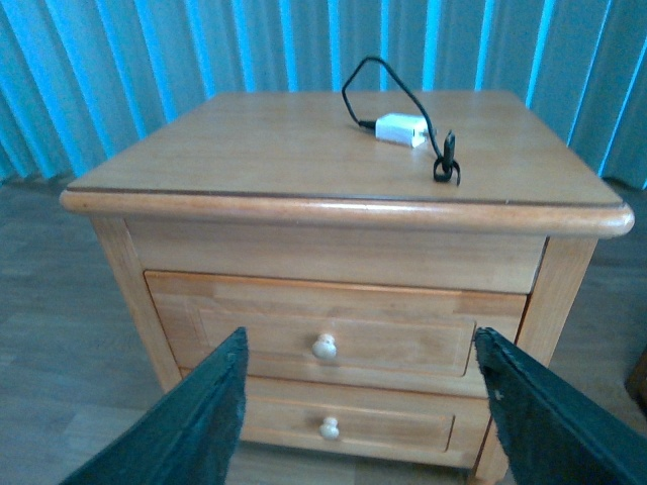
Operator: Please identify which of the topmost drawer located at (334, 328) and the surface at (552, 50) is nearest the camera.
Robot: The topmost drawer located at (334, 328).
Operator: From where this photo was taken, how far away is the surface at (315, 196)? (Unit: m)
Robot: Estimated at 0.329 m.
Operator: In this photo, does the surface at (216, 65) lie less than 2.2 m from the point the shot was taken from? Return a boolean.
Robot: True
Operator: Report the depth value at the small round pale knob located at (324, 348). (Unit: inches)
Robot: Estimated at 15.8 in.
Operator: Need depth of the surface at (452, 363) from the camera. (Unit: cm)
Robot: The depth is 41.1 cm.
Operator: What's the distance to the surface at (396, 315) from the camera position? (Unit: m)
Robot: I'd estimate 0.386 m.
